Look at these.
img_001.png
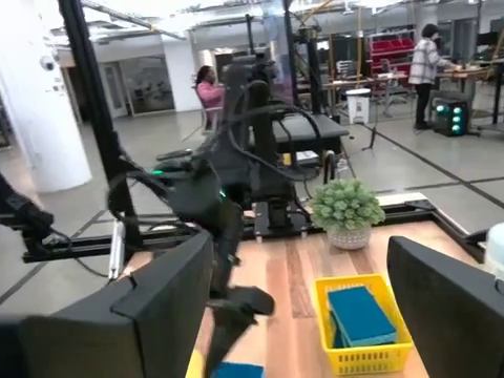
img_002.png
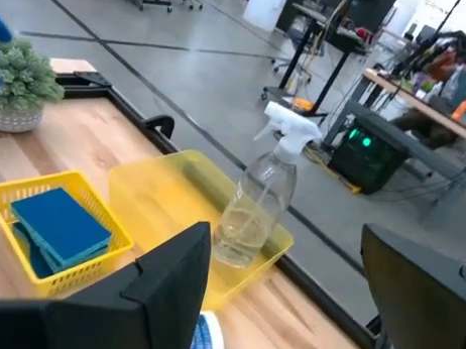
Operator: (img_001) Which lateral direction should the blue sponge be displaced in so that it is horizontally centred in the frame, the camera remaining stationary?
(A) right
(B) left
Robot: (B) left
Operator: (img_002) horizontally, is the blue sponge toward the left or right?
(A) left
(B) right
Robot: (A) left
